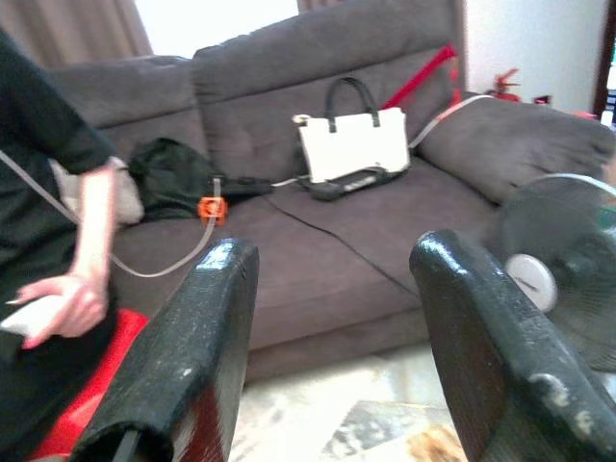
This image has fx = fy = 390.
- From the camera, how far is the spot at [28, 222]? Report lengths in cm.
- About 61.7 cm.
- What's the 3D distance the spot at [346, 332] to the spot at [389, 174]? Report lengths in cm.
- About 42.6 cm.
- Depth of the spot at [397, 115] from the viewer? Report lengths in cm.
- About 112.1 cm.
